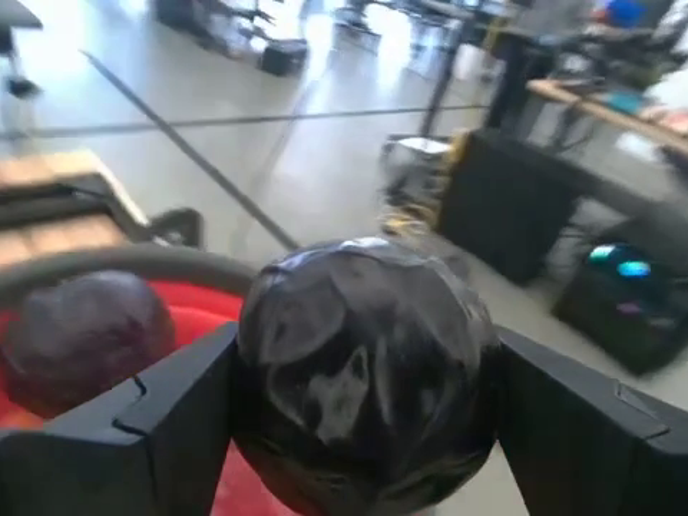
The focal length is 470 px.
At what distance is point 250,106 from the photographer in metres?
3.479

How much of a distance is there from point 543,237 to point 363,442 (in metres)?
2.359

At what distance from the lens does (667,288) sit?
1.934 metres

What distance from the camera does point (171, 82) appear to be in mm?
3492

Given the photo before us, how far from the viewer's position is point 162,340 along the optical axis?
0.570 ft

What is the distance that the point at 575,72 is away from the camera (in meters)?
2.508

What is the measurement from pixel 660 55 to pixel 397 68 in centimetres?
314.7

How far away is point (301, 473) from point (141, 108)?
11.070ft

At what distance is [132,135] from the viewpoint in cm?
267.6

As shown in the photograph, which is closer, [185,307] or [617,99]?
[185,307]

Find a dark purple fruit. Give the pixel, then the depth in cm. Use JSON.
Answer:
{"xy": [86, 337], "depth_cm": 15.7}

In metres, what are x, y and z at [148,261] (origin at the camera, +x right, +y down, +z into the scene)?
(-0.092, 0.002, 0.215)

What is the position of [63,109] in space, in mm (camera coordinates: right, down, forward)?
(-1691, -894, 2729)

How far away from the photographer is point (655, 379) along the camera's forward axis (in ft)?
6.708

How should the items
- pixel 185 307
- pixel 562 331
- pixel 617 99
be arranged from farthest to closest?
pixel 617 99
pixel 562 331
pixel 185 307

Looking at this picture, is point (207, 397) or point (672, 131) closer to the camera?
point (207, 397)

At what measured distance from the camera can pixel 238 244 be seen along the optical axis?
6.877 ft

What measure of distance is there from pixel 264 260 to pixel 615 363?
160.8 cm
